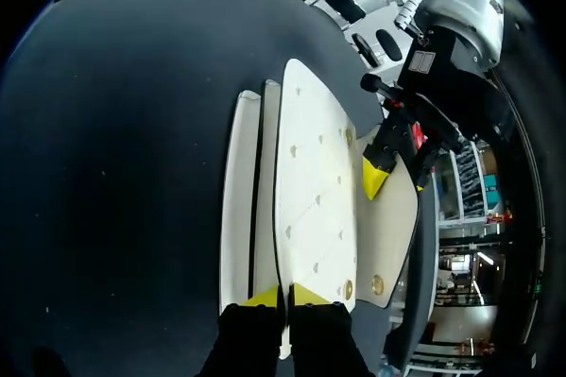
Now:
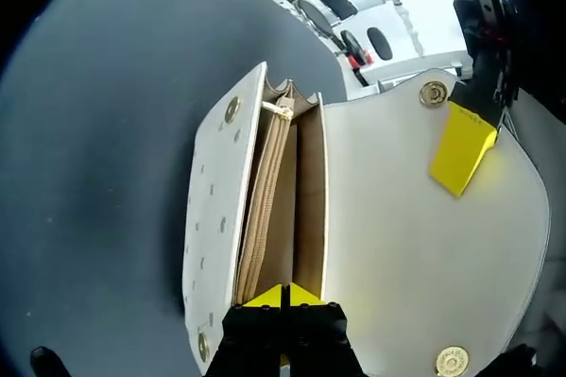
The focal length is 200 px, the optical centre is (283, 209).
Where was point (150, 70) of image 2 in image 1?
[226, 42]
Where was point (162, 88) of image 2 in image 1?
[241, 59]
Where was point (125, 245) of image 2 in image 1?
[211, 209]
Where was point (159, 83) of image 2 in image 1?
[237, 54]
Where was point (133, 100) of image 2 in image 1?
[215, 63]
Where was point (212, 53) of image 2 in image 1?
[274, 39]
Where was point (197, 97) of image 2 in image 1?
[272, 74]
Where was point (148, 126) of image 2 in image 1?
[234, 89]
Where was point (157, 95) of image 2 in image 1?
[237, 64]
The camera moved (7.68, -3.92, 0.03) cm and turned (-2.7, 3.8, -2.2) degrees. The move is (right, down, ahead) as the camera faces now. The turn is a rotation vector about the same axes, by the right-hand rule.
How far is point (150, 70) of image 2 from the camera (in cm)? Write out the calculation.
Match in image 1: (226, 42)
Lens distortion: too large to triangulate
Depth by eye ≈ 13.5 cm
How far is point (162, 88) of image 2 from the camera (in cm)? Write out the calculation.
Match in image 1: (241, 59)
Lens distortion: too large to triangulate
Depth by eye ≈ 15.0 cm
